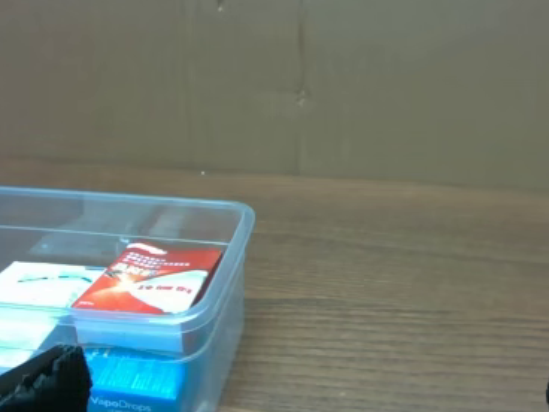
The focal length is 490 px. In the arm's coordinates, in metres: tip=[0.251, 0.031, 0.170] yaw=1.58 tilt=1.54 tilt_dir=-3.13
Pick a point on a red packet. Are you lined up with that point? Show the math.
Red packet: at (152, 284)
Going straight down, the gripper lands: below the image
Error right in the image ≈ -0.102 m
Error up in the image ≈ 0.184 m
Image right, in the arm's axes = (cos(yaw), sin(yaw)) = (cos(1.58), sin(1.58)) = (-0.009, 1.000)
Image up, in the arm's axes = (-sin(yaw), cos(yaw)) = (-1.000, -0.009)
Move = error right × image right + error up × image up = -0.102 × (-0.009, 1.000) + 0.184 × (-1.000, -0.009) = (-0.183, -0.104) m
Target = tip + move = (0.251, 0.031) + (-0.183, -0.104) = (0.068, -0.073) m
Distance to move = √((-0.183)² + (-0.104)²) = 0.210 m
Lined up (within 0.02 m)? 0.210 ≥ 0.02, so no
